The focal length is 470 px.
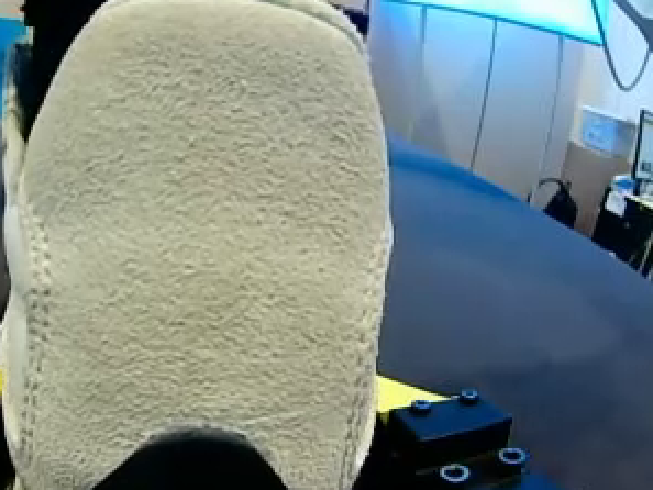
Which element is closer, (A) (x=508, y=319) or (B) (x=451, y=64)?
(A) (x=508, y=319)

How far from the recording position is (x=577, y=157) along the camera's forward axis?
2.69 meters

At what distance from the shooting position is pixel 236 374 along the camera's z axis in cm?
7.1

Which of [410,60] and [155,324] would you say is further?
[410,60]

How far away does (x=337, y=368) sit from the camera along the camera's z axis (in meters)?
0.08

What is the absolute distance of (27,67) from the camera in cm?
10.7

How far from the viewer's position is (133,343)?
6.7cm

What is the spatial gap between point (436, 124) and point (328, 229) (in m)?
2.56

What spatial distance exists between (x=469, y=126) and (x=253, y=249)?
2658mm

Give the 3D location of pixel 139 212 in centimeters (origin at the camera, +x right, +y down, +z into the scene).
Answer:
(-2.9, -0.5, 6.8)

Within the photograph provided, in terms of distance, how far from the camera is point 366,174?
8.2cm

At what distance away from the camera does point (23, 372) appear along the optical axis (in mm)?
65

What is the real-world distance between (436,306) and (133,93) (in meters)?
0.22

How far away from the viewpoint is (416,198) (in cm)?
44.7

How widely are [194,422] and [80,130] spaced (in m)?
0.05

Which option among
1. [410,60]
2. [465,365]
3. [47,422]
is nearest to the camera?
[47,422]

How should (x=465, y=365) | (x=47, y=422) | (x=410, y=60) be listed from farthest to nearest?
(x=410, y=60), (x=465, y=365), (x=47, y=422)

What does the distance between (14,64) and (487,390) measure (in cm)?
21.7

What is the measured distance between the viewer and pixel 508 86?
2452 millimetres

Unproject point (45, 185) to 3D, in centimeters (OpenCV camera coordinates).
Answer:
(-4.5, -0.9, 6.5)

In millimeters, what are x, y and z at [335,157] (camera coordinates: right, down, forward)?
(2, -15, 79)

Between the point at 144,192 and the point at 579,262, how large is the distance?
15.63 inches

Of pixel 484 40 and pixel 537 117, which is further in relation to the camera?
pixel 537 117
